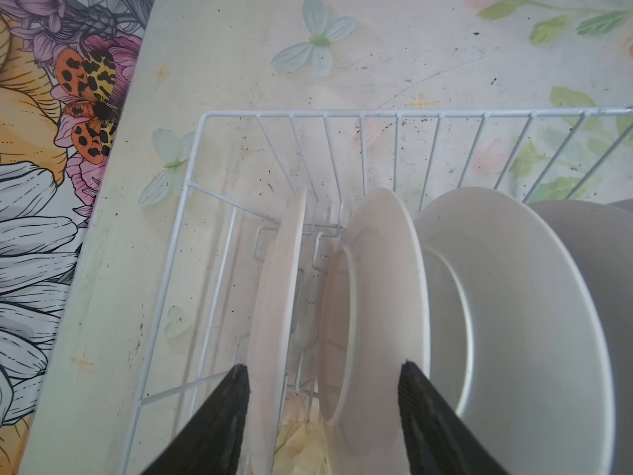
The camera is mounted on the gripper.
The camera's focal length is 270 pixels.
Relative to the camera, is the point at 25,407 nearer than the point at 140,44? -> Yes.
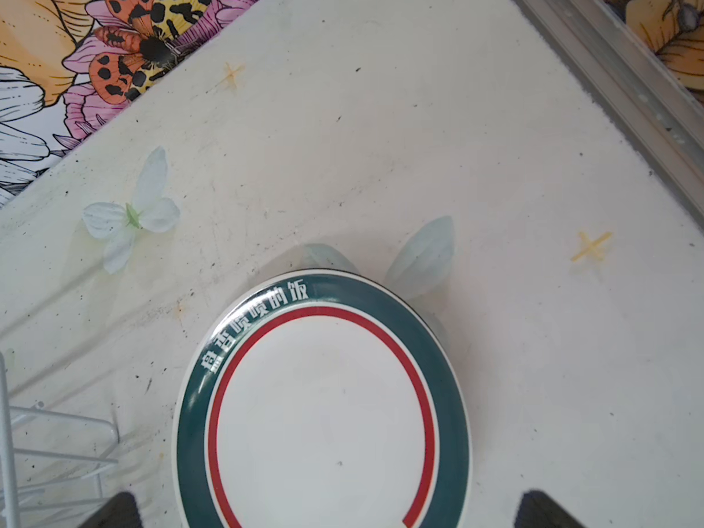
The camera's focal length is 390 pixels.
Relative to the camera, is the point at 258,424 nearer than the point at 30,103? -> Yes.
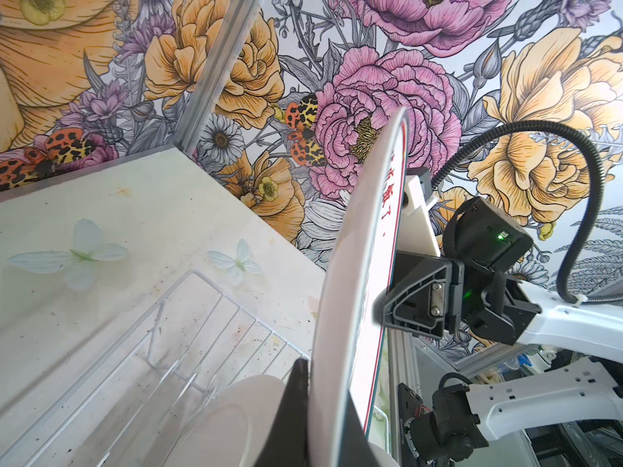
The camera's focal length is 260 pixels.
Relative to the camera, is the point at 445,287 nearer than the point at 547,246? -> Yes.
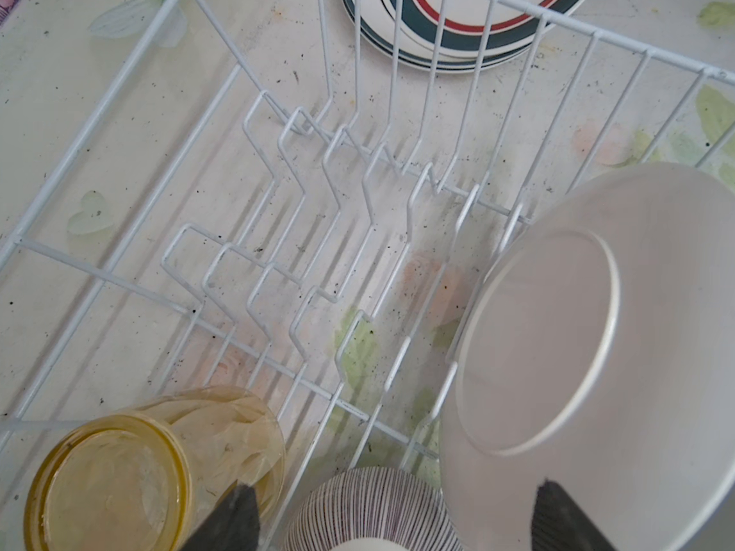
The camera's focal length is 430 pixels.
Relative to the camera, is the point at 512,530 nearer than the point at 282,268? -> Yes.
